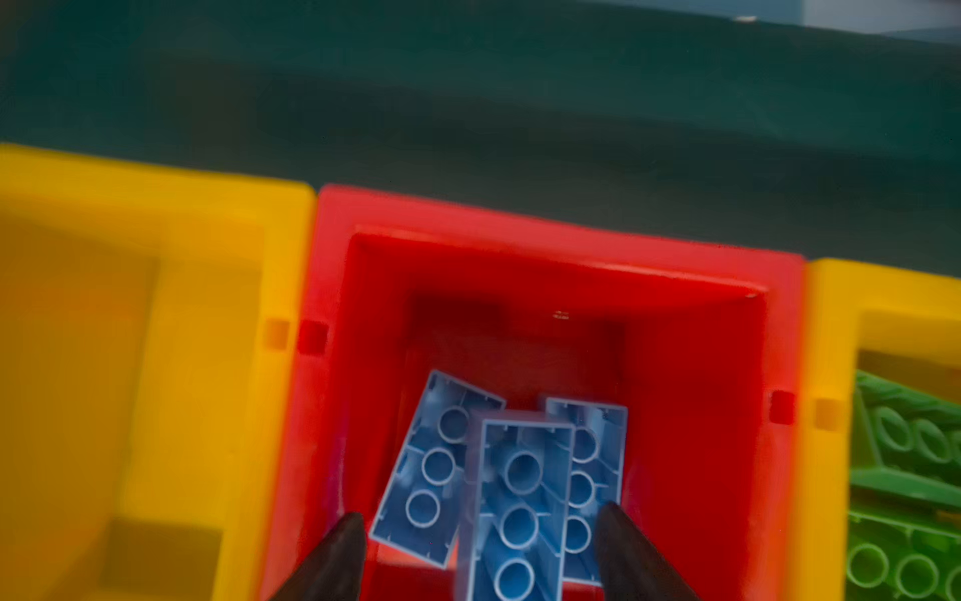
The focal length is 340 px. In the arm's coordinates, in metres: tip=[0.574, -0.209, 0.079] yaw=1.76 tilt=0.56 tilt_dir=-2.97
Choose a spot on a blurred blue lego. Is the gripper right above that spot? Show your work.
Blurred blue lego: pixel (519, 509)
Going straight down, the gripper lands at: (473, 486)
Offset right in the picture: about 0.015 m
Offset up in the picture: about -0.008 m
Picture right, in the arm's axes = (cos(yaw), sin(yaw)) = (cos(1.76), sin(1.76)) = (-0.188, 0.982)
Picture up, in the arm's axes = (-sin(yaw), cos(yaw)) = (-0.982, -0.188)
Move = offset right * picture right + offset up * picture up = 0.015 * (-0.188, 0.982) + (-0.008) * (-0.982, -0.188) = (0.005, 0.016) m
Goal = tip + move = (0.574, -0.209) + (0.005, 0.016) = (0.579, -0.193) m
Length of the move = sqrt(0.005^2 + 0.016^2) = 0.017 m
Lined up (within 0.02 m)? 0.017 < 0.02, so yes
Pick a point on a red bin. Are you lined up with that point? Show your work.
Red bin: pixel (519, 224)
Going straight down, the gripper lands at: (473, 486)
Offset right in the picture: about 0.012 m
Offset up in the picture: about 0.070 m
Picture right, in the arm's axes = (cos(yaw), sin(yaw)) = (cos(1.76), sin(1.76)) = (-0.188, 0.982)
Picture up, in the arm's axes = (-sin(yaw), cos(yaw)) = (-0.982, -0.188)
Move = offset right * picture right + offset up * picture up = 0.012 * (-0.188, 0.982) + 0.070 * (-0.982, -0.188) = (-0.071, -0.001) m
Goal = tip + move = (0.574, -0.209) + (-0.071, -0.001) = (0.503, -0.210) m
Length of the move = sqrt((-0.071)^2 + (-0.001)^2) = 0.071 m
Lined up (within 0.02 m)? 0.071 >= 0.02, so no
